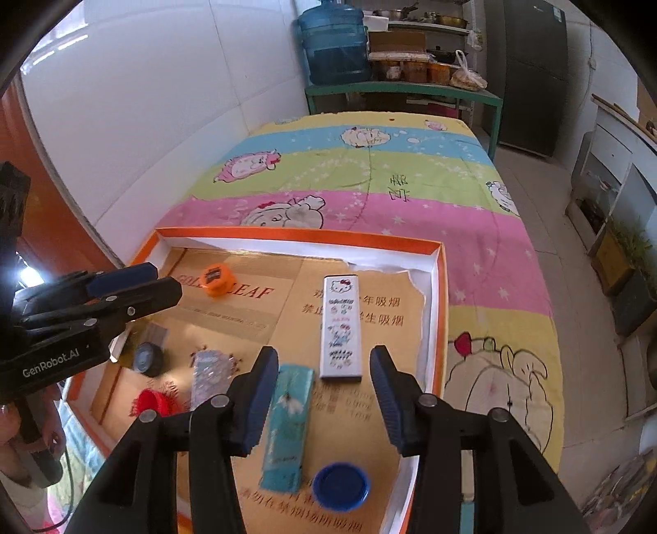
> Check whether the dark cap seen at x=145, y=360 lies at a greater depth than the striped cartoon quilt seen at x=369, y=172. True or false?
false
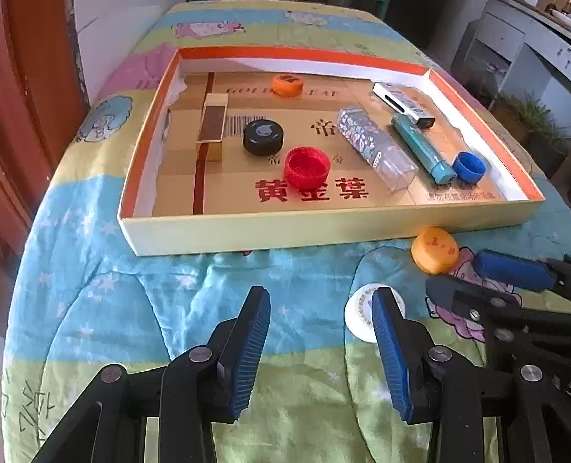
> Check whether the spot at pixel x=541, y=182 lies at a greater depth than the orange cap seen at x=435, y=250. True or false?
true
